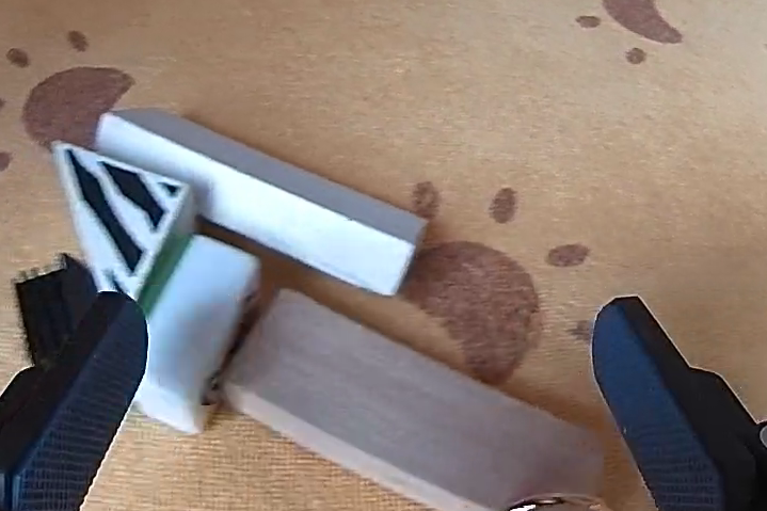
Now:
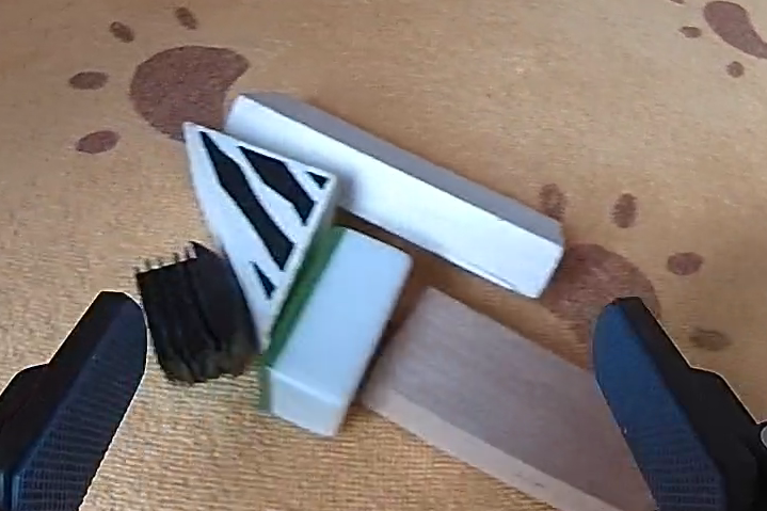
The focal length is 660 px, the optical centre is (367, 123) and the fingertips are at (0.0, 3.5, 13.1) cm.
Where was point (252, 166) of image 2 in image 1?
[111, 179]
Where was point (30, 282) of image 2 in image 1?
out of view
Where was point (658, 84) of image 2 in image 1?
[548, 76]
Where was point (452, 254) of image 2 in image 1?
[305, 255]
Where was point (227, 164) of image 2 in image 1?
[88, 179]
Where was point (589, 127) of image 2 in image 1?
[468, 123]
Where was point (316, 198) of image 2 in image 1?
[167, 207]
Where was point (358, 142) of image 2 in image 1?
[219, 152]
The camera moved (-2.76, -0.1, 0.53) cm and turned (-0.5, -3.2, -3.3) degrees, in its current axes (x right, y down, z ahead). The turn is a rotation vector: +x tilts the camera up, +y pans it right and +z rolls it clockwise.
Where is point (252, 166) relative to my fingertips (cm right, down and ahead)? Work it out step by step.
Same point in image 1: (111, 179)
Lens distortion: too large to triangulate
Depth by eye ~ 14.9 cm
Right of the camera = (x - centre x) * depth / focal length = (252 - 367) * 14.9 / 660 = -2.6 cm
Down from the camera = (y - centre y) * depth / focal length = (166 - 123) * 14.9 / 660 = 1.0 cm
From the fingertips = (right, down, depth) - fingertips = (-2.6, 1.0, 14.9) - (0.0, 3.5, 13.1) = (-2.6, -2.5, 1.8) cm
Is that point where the fingertips would close? no
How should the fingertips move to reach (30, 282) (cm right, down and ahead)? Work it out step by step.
Same point in image 1: out of view, so can't triangulate
Depth by eye ~ 15.0 cm
Right of the camera ~ -8.6 cm
Down from the camera ~ 4.1 cm
From the fingertips = (right, down, depth) - fingertips = (-8.6, 4.1, 15.0) - (0.0, 3.5, 13.1) = (-8.6, 0.6, 1.9) cm
Is that point where the fingertips would close? no
